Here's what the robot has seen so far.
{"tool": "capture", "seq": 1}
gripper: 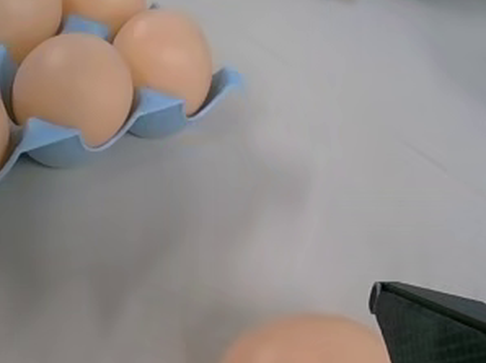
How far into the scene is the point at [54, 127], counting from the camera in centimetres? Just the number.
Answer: 20.5
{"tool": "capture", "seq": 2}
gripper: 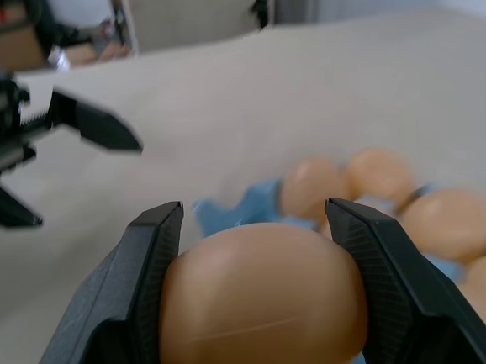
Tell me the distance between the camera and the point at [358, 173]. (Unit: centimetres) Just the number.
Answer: 21.6
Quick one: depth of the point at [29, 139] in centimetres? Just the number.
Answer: 21.7
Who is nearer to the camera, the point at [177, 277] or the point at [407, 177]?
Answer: point at [177, 277]
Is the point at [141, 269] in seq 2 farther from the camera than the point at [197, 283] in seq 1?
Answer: No.
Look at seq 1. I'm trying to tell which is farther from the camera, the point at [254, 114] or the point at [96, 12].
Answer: point at [254, 114]
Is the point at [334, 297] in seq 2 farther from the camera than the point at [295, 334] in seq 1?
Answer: No.
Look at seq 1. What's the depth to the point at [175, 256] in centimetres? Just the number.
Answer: 22.6
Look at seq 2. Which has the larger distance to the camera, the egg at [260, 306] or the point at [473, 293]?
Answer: point at [473, 293]
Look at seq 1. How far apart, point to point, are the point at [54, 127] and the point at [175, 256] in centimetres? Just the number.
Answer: 6.1
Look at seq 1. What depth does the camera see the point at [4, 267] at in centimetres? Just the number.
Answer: 19.9
